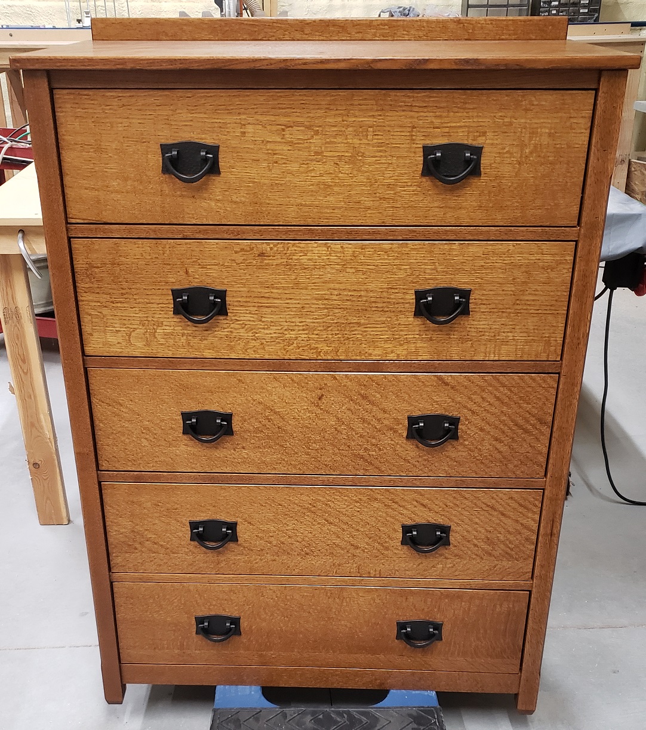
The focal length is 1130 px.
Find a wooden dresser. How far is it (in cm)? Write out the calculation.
Position in the image: (324, 340)
Edge pixels: (319, 683), (329, 23)
Size in pixels = √((329 − 319)² + (683 − 23)²) = 660 px
Actual size ≈ 116.4 cm
Depth = focal length × actual size ÷ size in pixels = 1130 × 116.4 ÷ 660 = 199.3 cm
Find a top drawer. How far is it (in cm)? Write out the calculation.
Position in the image: (325, 154)
Edge pixels: (62, 154), (584, 159)
Size in pixels = √((584 − 62)² + (159 − 154)²) = 522 px
Actual size ≈ 85.8 cm
Depth = focal length × actual size ÷ size in pixels = 1130 × 85.8 ÷ 522 = 185.7 cm
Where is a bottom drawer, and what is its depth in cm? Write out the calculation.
Position in the image: (321, 626)
Edge pixels: (117, 621), (522, 632)
Size in pixels = √((522 − 117)² + (632 − 621)²) = 405 px
Actual size ≈ 79.8 cm
Depth = focal length × actual size ÷ size in pixels = 1130 × 79.8 ÷ 405 = 222.7 cm
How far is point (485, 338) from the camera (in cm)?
197.1
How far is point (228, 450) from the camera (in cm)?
207.9
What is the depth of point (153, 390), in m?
2.03
